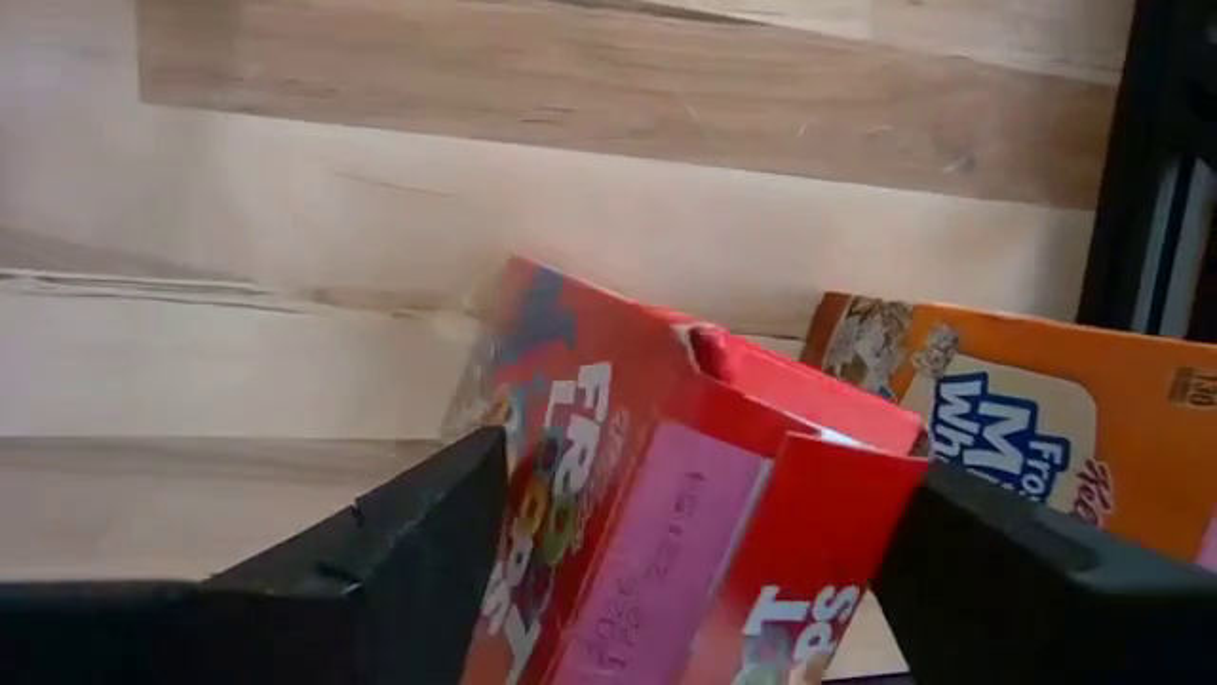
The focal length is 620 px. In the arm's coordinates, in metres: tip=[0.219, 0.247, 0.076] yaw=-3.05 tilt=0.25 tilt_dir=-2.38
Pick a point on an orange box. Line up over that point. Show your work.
Orange box: at (1067, 408)
Where the gripper would land: (682, 449)
Gap right in the picture ≈ 0.073 m
Gap up in the picture ≈ 0.005 m
Picture right, in the arm's axes = (cos(yaw), sin(yaw)) = (cos(-3.05), sin(-3.05)) = (-0.996, -0.091)
Picture up, in the arm's axes = (-sin(yaw), cos(yaw)) = (0.091, -0.996)
Move = gap right · picture right + gap up · picture up = 0.073 · (-0.996, -0.091) + 0.005 · (0.091, -0.996) = (-0.072, -0.012) m
Target = tip + move = (0.219, 0.247) + (-0.072, -0.012) = (0.147, 0.235) m
Length of the move = √((-0.072)² + (-0.012)²) = 0.073 m
Lined up to begin with (within 0.02 m)? 0.073 ≥ 0.02, so no
